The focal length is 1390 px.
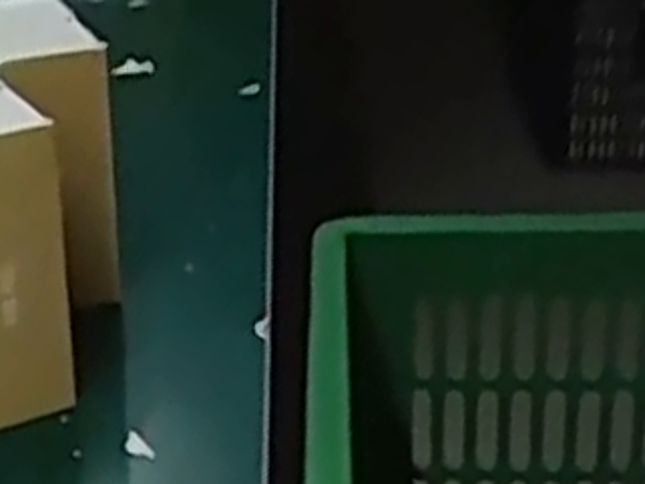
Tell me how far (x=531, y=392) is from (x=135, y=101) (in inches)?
19.72

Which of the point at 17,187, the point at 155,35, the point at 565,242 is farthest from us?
the point at 155,35

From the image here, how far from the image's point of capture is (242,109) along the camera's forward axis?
1159 mm

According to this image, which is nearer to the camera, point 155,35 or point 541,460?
point 541,460

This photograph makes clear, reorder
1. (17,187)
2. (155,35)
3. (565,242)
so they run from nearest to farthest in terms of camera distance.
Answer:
(17,187)
(565,242)
(155,35)

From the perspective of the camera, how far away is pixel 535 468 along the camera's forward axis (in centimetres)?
81.9

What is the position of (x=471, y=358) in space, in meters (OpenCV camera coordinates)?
(0.082, 0.064, 0.786)

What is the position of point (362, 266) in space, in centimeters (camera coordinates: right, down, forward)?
(2.1, 1.3, 76.0)

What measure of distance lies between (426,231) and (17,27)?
0.870 feet

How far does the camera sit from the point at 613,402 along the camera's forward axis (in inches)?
31.31

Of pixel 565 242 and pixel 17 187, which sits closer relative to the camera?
pixel 17 187

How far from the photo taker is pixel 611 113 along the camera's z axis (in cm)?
261.0

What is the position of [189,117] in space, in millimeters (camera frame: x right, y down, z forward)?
(-113, -106, 1181)

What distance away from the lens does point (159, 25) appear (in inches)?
50.42

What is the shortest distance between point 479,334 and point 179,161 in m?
0.432

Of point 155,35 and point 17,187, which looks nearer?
point 17,187

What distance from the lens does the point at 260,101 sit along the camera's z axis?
1153mm

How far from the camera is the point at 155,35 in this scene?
4.134ft

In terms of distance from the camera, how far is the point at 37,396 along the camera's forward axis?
0.702 m

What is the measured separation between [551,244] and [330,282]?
13.5cm

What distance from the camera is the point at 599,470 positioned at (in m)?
0.814

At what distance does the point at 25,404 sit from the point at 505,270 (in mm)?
274

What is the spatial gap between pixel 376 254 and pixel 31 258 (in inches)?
7.48
